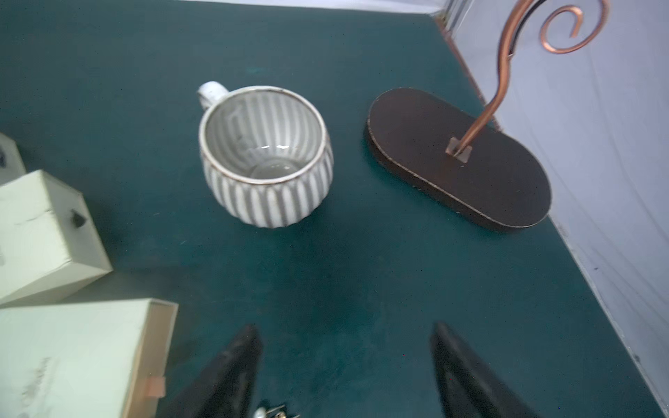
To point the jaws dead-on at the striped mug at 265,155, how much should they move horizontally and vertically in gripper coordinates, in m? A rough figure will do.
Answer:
left 0.07 meters, up 0.03 meters
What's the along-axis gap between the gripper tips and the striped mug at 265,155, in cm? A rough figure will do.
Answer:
around 16 centimeters
